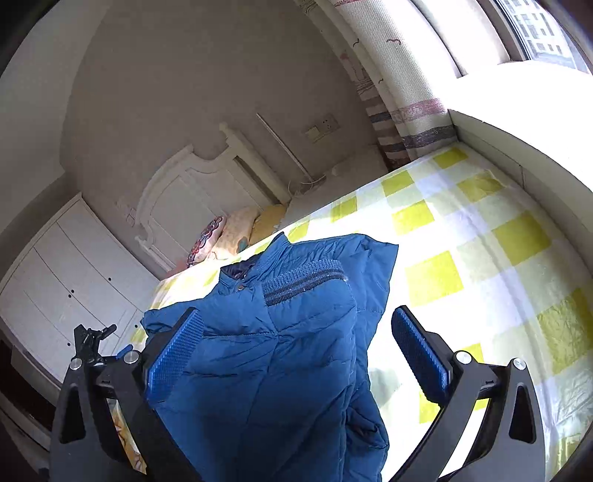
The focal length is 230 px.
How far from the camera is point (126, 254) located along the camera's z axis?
195.4 cm

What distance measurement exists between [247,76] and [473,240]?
1.146 m

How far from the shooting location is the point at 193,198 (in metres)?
1.373

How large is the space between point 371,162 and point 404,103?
545mm

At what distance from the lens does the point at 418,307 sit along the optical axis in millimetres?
190

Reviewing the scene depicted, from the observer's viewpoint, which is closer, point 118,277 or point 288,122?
point 288,122

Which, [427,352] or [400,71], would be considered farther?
[400,71]

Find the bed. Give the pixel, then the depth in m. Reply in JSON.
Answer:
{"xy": [481, 260], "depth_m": 0.170}

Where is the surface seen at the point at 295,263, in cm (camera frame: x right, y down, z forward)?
(-0.4, 2.9, 35.3)

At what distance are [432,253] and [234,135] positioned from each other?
1.108m

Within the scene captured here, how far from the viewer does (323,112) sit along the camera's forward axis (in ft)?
3.125

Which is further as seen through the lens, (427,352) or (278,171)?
(278,171)

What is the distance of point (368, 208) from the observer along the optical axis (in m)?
0.369

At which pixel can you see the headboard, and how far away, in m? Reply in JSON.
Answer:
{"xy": [185, 197], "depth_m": 1.372}

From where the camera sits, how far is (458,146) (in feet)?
1.021

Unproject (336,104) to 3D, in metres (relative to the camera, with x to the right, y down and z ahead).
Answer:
(0.180, -0.656, 0.911)

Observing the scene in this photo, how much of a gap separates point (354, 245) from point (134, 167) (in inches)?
69.50

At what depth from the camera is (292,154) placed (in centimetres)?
105.5

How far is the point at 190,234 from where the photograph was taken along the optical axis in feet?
5.202
